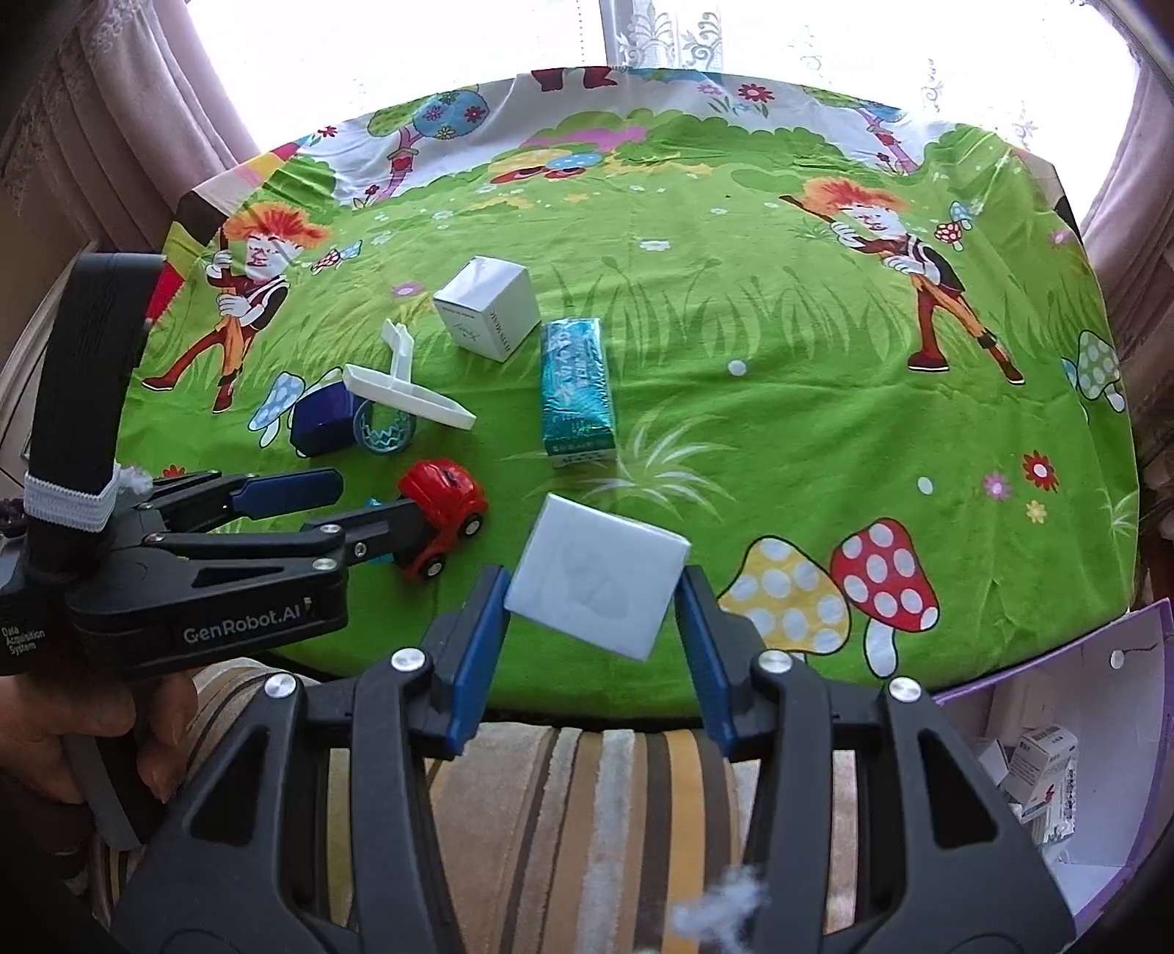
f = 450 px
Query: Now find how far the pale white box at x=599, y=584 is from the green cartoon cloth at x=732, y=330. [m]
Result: 0.187m
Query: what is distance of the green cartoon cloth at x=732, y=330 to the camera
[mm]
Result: 244mm
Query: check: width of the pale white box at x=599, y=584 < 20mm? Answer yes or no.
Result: no
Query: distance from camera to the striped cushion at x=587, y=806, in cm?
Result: 10.5cm
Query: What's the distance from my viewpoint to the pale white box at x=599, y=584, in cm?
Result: 10.8cm
